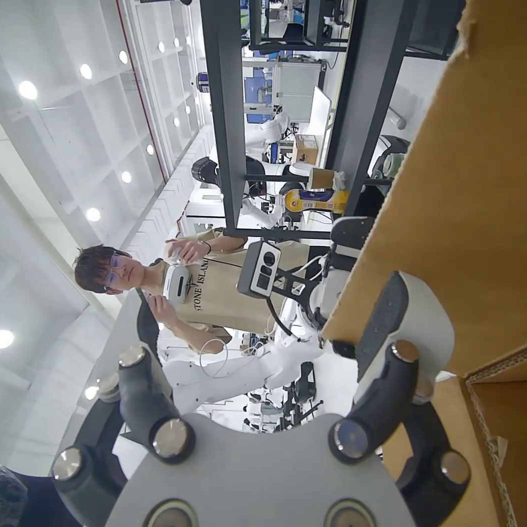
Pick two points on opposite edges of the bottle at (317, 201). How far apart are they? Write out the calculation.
Actual size ~ 16.7 cm
Edges: (284, 201), (346, 201)
Size in the image = 346 - 284 = 62 px
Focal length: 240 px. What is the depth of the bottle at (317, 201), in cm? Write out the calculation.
Depth = focal length * actual size / size in the image = 240 * 16.7 / 62 = 64.6 cm
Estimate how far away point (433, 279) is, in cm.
12.3
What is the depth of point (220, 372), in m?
0.527
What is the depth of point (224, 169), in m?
0.563
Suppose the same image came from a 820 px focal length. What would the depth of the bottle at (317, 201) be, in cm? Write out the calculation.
Depth = focal length * actual size / size in the image = 820 * 16.7 / 62 = 220.9 cm
